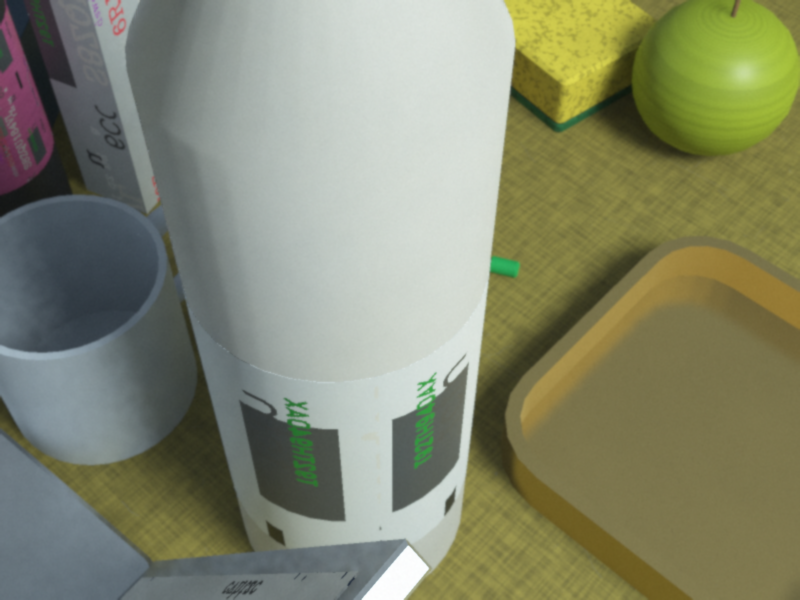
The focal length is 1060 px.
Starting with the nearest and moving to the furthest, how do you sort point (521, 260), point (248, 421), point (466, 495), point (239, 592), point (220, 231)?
point (220, 231) → point (239, 592) → point (248, 421) → point (466, 495) → point (521, 260)

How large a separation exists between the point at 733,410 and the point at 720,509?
0.157ft

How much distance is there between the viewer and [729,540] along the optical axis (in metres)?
0.412

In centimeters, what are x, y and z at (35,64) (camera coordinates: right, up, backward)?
(-18.1, 11.7, -52.5)

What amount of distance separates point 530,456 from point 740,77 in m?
0.209

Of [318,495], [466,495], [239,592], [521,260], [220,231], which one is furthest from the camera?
[521,260]

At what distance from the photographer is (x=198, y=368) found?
18.23 inches

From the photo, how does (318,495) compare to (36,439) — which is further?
(36,439)

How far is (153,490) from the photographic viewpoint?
0.427 metres

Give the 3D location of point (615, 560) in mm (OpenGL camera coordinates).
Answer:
(82, -99, -401)

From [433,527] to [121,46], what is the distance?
0.785 feet

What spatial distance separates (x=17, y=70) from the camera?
44.3 cm

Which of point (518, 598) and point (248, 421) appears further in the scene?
point (518, 598)

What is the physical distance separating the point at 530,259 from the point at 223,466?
0.174m

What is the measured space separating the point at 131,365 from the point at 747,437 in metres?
0.251

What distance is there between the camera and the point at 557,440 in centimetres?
43.9

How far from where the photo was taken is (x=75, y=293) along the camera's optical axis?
0.462m

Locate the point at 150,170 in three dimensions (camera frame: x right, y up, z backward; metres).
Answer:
(-0.119, 0.062, -0.504)

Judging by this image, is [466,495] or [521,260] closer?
[466,495]

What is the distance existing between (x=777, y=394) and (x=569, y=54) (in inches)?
7.87

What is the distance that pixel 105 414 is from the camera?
1.336ft

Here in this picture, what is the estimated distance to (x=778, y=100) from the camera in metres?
0.497

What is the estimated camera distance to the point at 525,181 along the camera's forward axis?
0.531 meters
